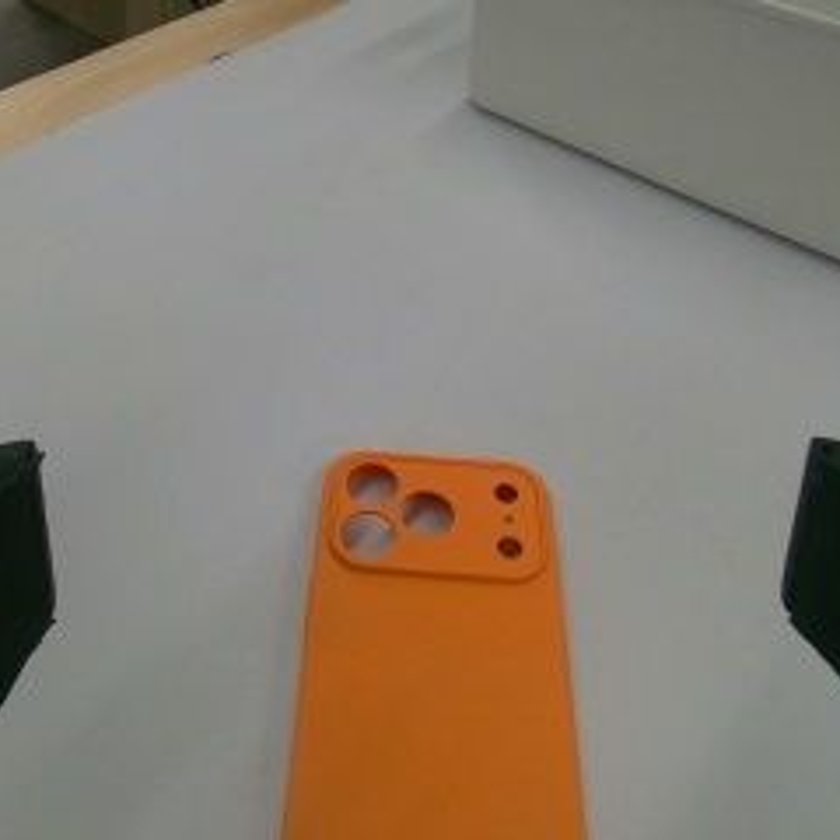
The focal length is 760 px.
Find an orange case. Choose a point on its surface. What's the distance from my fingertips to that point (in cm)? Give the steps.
Where the fingertips would meet: pixel (405, 463), depth ≈ 11.2 cm
Orange case: pixel (435, 670), depth ≈ 20.9 cm
Ahead = object depth - fingertip depth = 20.9 - 11.2 = 9.7 cm
Right of the fingertips ≈ 1.8 cm
Down from the fingertips ≈ 6.3 cm
Total distance = √(ahead² + right² + down²) = √(9.7² + 1.8² + 6.3²) = 11.7 cm
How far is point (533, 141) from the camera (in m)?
0.396
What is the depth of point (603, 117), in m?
0.365
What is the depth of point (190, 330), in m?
0.304
